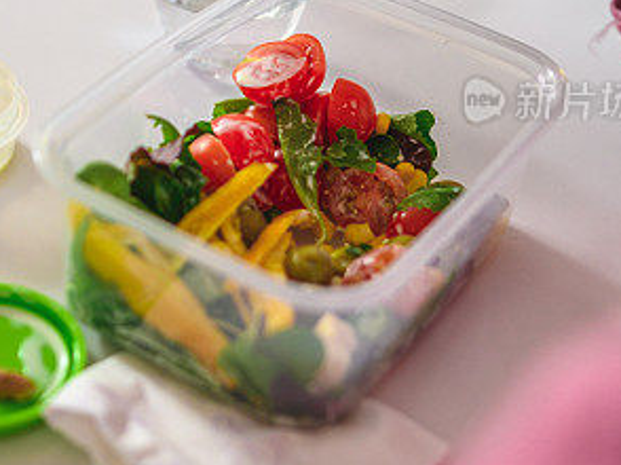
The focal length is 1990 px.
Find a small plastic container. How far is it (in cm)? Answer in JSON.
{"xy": [252, 301], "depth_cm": 63.9}
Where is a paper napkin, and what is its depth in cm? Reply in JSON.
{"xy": [243, 461], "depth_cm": 64.6}
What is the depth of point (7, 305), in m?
0.71
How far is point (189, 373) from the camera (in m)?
0.66
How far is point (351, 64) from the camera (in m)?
0.79
